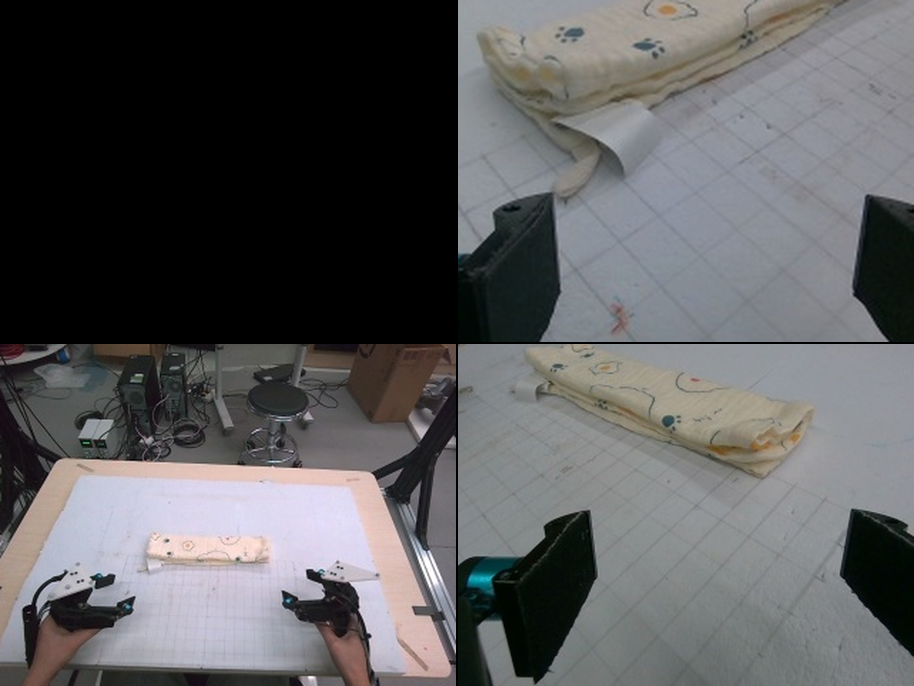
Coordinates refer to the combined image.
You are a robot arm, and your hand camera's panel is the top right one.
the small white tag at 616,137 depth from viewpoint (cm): 18.4
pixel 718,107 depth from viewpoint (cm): 22.7
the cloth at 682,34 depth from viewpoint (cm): 22.3
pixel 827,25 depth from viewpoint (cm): 29.9
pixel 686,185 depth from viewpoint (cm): 18.9
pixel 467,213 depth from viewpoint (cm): 16.6
